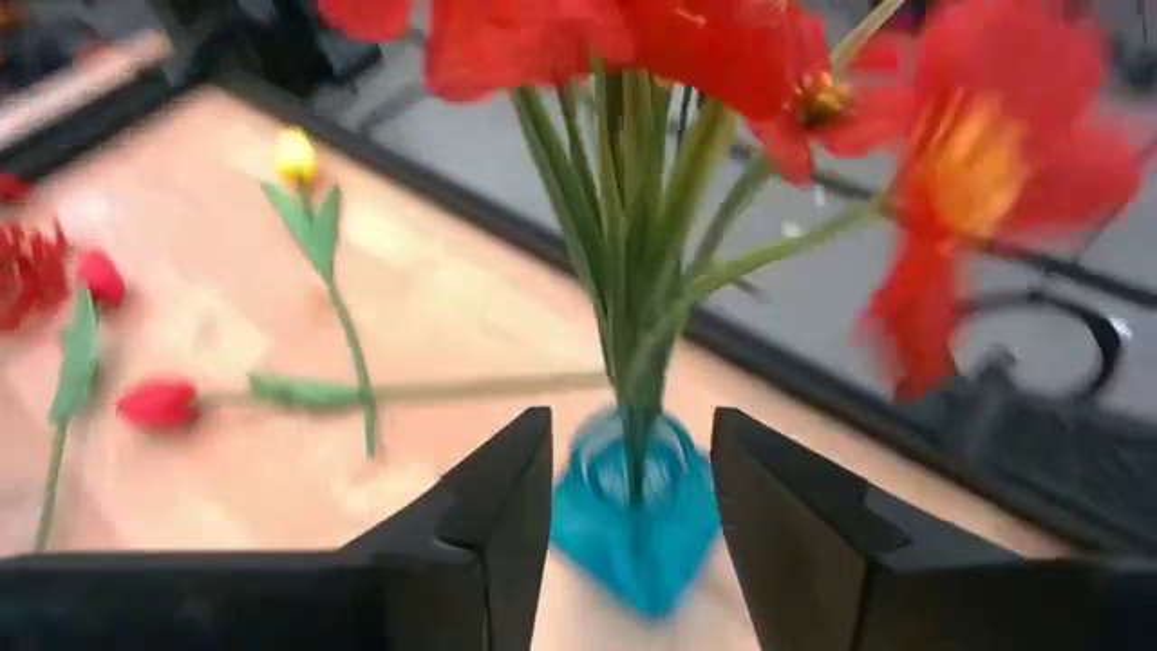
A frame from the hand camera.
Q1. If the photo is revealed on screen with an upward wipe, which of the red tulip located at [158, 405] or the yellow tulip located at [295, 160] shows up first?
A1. The red tulip

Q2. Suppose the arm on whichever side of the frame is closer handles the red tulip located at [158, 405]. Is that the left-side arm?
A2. Yes

